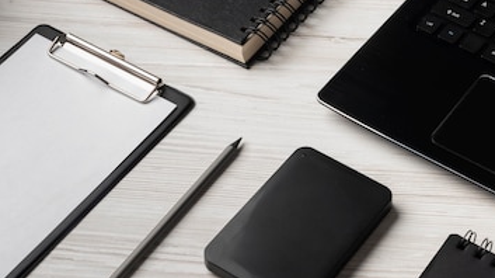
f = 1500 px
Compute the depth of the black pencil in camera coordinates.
about 99.7 cm
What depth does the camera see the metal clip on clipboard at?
about 108.6 cm
